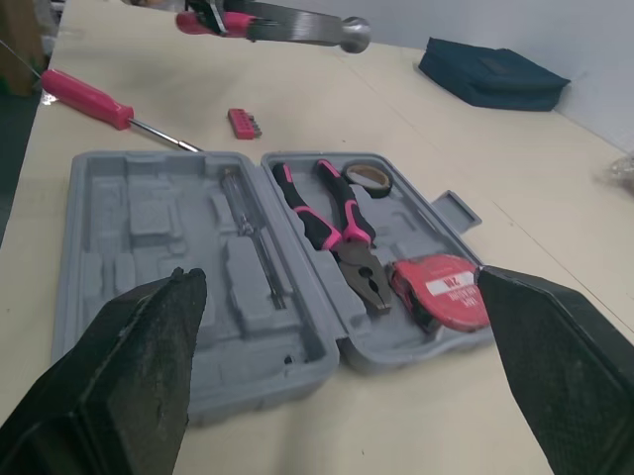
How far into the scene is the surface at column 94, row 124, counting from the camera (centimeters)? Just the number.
32.6
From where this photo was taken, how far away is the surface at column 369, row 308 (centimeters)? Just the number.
22.0
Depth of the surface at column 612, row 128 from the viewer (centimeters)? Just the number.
65.5
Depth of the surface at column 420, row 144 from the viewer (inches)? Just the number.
17.5
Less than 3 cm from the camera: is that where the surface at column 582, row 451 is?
No.
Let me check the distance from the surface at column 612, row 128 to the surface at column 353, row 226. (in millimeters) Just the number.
641
